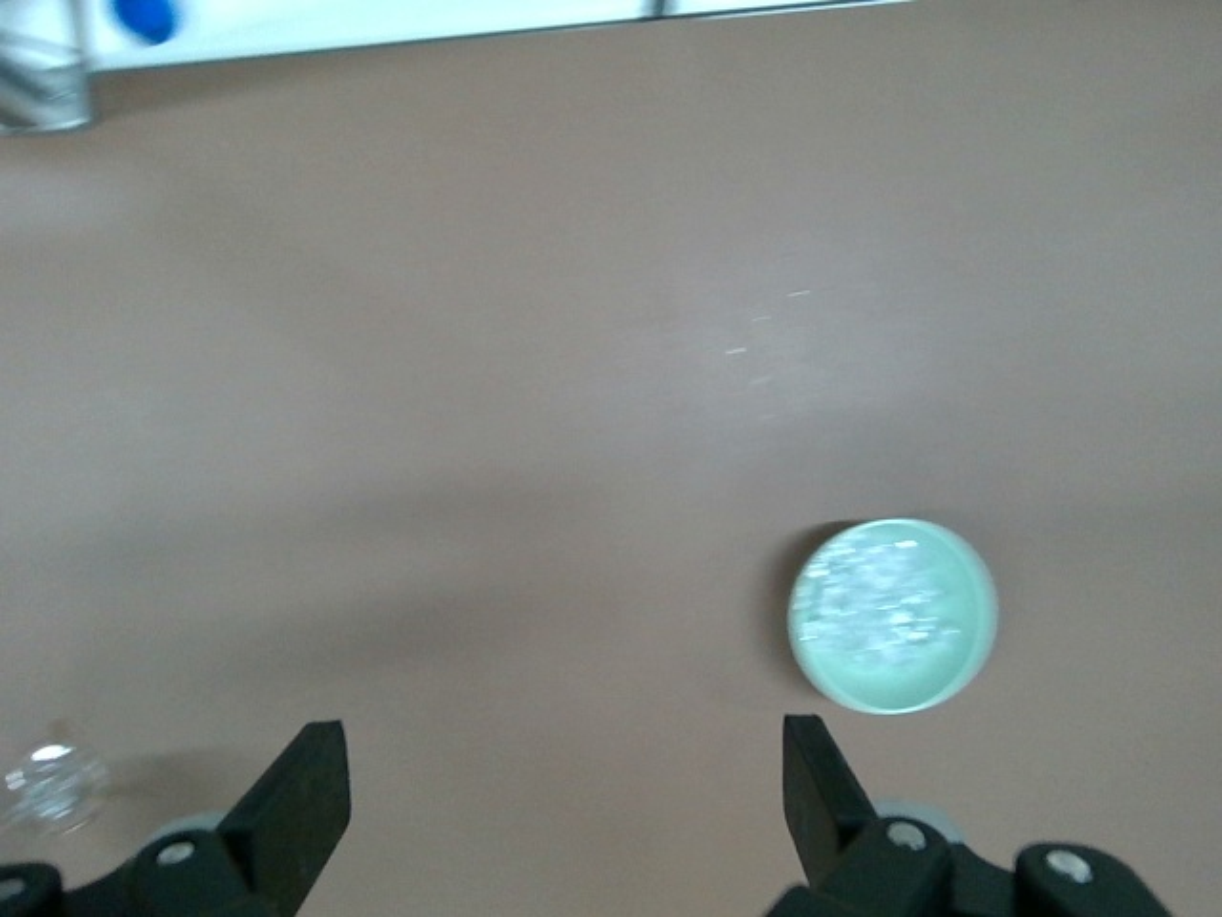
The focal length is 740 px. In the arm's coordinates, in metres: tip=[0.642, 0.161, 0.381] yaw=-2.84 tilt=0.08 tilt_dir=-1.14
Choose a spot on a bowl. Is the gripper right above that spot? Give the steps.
Bowl: pixel (896, 616)
Spot straight below the gripper: (602, 525)
Error right in the image ≈ 0.211 m
Error up in the image ≈ -0.068 m
Image right, in the arm's axes = (cos(yaw), sin(yaw)) = (cos(-2.84), sin(-2.84)) = (-0.955, -0.297)
Image up, in the arm's axes = (-sin(yaw), cos(yaw)) = (0.297, -0.955)
Move = error right × image right + error up × image up = 0.211 × (-0.955, -0.297) + (-0.068) × (0.297, -0.955) = (-0.222, 0.002) m
New position = tip + move = (0.642, 0.161) + (-0.222, 0.002) = (0.420, 0.163) m
Distance to move = √((-0.222)² + 0.002²) = 0.222 m
Lined up (within 0.02 m)? 0.222 ≥ 0.02, so no
